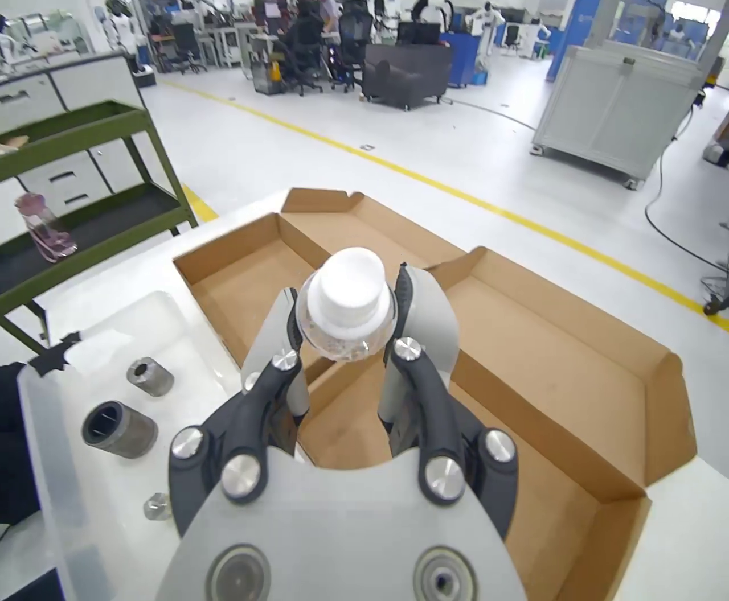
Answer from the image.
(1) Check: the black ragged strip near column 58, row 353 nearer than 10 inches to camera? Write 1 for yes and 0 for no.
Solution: 0
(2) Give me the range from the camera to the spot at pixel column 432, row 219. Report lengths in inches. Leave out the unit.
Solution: 64.4
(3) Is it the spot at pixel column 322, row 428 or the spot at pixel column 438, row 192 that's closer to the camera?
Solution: spot at pixel column 322, row 428
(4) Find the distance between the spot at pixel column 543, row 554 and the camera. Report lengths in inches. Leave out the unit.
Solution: 9.9
